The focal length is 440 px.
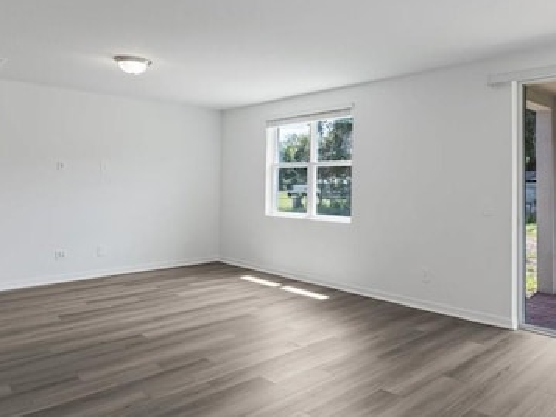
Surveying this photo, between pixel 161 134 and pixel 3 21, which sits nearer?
pixel 3 21

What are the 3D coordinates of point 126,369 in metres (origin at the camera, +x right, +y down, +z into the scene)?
(-1.01, 1.12, 3.39)

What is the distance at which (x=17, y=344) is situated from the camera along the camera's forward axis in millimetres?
4037

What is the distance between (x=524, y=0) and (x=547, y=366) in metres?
2.54

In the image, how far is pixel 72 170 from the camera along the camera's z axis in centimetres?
641

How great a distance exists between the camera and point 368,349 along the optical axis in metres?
3.46

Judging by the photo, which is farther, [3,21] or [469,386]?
[3,21]

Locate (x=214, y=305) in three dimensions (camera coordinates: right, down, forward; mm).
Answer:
(-632, 1022, 4950)

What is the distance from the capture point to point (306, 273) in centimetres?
603

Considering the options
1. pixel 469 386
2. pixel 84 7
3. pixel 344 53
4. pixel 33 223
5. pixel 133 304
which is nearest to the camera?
pixel 469 386

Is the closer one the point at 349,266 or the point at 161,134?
the point at 349,266

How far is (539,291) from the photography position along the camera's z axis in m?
3.79

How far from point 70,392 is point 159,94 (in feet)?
14.1

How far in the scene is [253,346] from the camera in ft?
12.1

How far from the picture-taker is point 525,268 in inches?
149

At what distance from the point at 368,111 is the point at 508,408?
140 inches

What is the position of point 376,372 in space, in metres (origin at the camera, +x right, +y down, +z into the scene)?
(0.69, 1.13, 3.04)

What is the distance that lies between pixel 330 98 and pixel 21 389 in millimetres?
4151

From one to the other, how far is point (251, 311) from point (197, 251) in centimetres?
309

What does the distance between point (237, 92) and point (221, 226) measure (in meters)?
2.54

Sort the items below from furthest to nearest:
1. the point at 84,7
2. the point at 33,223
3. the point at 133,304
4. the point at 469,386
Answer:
the point at 33,223 > the point at 133,304 > the point at 84,7 > the point at 469,386

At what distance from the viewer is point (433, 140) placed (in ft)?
14.3

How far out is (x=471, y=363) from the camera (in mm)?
3073
